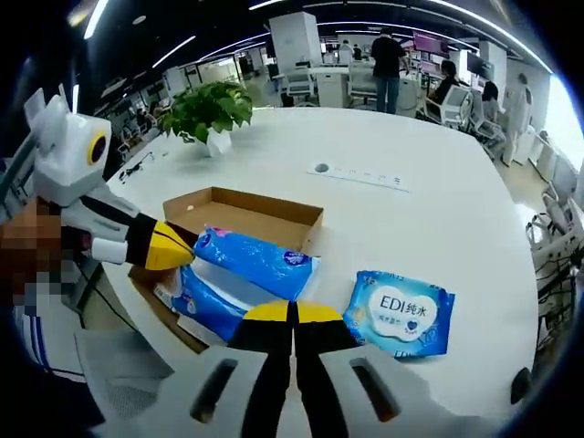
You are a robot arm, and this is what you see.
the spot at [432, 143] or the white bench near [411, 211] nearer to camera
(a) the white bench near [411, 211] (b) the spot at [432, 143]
(a)
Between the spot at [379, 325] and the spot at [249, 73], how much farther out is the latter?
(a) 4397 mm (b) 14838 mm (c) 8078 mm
(a)
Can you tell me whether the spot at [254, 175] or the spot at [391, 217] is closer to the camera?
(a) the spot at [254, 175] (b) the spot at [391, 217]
(b)
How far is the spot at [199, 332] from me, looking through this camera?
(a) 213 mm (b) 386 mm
(a)
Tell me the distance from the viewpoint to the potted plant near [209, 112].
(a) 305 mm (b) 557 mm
(b)
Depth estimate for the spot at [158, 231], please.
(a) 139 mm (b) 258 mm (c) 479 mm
(a)
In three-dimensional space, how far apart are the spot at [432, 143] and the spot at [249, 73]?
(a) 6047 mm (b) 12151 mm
(a)
